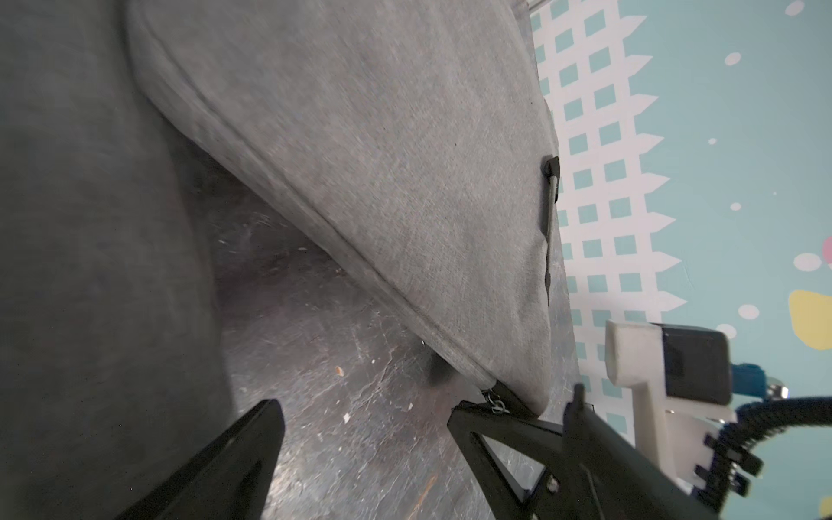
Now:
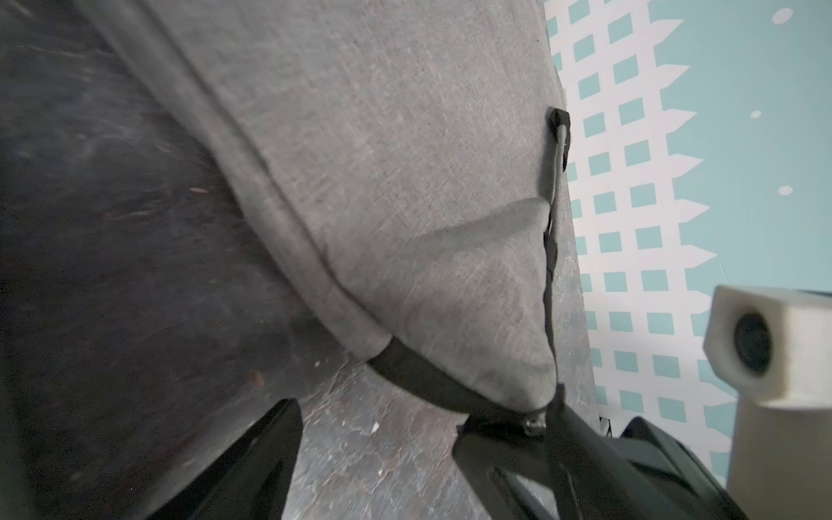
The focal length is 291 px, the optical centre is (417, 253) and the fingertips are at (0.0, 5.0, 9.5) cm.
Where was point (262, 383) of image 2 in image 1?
[342, 375]
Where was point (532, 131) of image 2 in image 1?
[531, 185]
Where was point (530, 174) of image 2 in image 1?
[532, 220]
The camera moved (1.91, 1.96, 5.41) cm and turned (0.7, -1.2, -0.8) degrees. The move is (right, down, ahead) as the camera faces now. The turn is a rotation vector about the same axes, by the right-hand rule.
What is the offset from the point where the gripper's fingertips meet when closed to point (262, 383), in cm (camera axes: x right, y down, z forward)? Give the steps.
Match in image 1: (342, 375)
Lens distortion: small
Corrected for the turn = (342, 375) rotated by (-0.7, 1.2, 0.8) degrees = (346, 378)
Disparity in x = 346 - 262 = 84 px
Pixels from centre = 346 - 417 = -71 px
Depth = (focal length * move right - pixels from centre * move ahead) / disparity = (291 * 1.91 - (-71) * 5.41) / 84 = (555.81 - (-384.11)) / 84 = 939.92 / 84 = 11.2 cm
Right of the camera ≈ -6.0 cm
Down from the camera ≈ 4.7 cm
Offset = (right, down, depth) - fingertips = (-6.0, 4.7, 11.2) - (0.0, 5.0, 9.5) = (-6.0, -0.3, 1.7) cm
Would the fingertips close on that exact spot? no
